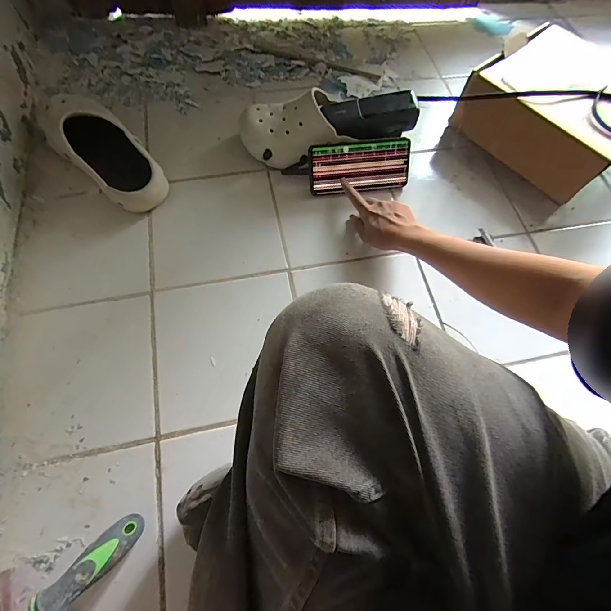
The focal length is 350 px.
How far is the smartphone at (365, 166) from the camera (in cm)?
57.4
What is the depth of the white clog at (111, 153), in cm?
55.8
